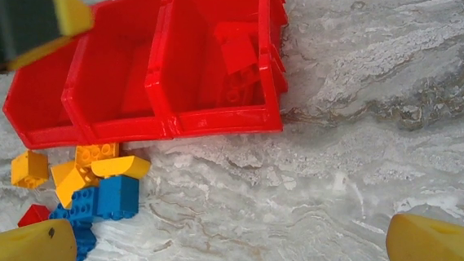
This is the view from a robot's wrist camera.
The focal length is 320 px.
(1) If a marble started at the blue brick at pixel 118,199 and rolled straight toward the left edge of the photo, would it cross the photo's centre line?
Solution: no
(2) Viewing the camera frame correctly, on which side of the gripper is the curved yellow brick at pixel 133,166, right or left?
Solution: left
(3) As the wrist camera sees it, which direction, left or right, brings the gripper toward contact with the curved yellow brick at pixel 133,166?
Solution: left
